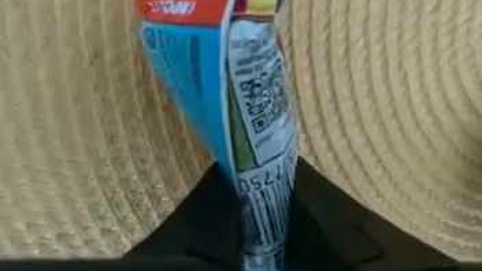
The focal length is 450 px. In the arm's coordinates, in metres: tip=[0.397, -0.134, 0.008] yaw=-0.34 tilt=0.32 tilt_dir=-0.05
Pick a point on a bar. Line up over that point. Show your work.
Bar: pixel (226, 70)
Spot straight below the gripper: (249, 162)
Gap right in the picture ≈ -0.015 m
Gap up in the picture ≈ 0.032 m
Picture right, in the arm's axes = (cos(yaw), sin(yaw)) = (cos(-0.34), sin(-0.34)) = (0.943, -0.333)
Picture up, in the arm's axes = (-sin(yaw), cos(yaw)) = (0.333, 0.943)
Move = gap right × picture right + gap up × picture up = -0.015 × (0.943, -0.333) + 0.032 × (0.333, 0.943) = (-0.003, 0.035) m
Goal = tip + move = (0.397, -0.134) + (-0.003, 0.035) = (0.394, -0.099) m
Length of the move = √((-0.003)² + 0.035²) = 0.035 m
Lined up already (within 0.02 m)? 0.035 ≥ 0.02, so no
